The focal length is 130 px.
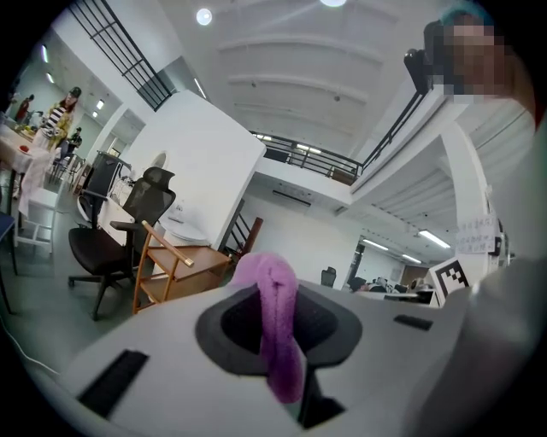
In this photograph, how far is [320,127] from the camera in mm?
4518

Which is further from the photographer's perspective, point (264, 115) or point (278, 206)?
point (264, 115)

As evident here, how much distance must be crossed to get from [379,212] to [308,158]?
2.19 meters

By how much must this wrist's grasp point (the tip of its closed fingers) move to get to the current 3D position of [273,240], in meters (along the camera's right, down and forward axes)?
(-0.050, 0.578, 3.674)

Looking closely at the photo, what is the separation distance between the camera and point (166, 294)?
1.332 ft

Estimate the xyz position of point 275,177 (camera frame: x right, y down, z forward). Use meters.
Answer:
(0.007, -0.948, 2.863)

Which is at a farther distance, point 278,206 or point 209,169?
point 278,206

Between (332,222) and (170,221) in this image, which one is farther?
(332,222)

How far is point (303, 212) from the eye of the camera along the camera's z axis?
3863mm

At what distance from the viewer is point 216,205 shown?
135.1cm

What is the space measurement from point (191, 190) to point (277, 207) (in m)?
2.78

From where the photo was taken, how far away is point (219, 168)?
1.45 meters

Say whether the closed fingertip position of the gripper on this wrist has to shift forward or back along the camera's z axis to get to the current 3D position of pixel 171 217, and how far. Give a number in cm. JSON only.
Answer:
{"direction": "forward", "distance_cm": 95.5}

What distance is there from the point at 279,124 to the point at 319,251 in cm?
567.7

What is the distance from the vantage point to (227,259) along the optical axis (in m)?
1.03

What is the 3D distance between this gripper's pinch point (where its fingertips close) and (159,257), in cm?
69.8

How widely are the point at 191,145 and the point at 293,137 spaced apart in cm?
536.8

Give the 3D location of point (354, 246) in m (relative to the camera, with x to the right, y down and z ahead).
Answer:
(2.409, 0.830, 3.527)

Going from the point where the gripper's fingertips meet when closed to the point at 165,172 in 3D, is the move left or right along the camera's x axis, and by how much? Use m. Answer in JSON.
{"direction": "left", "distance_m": 0.872}

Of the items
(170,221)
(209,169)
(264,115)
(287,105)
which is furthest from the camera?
(264,115)

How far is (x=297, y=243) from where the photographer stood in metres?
3.70

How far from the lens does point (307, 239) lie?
369.5 cm

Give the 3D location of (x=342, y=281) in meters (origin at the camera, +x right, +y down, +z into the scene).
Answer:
(1.991, 1.854, 3.358)

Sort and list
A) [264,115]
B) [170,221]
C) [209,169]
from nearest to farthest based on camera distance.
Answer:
1. [170,221]
2. [209,169]
3. [264,115]

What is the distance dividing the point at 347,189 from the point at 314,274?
8.128 ft

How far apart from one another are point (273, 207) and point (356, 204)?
2.33 m

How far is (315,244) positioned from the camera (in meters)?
3.64
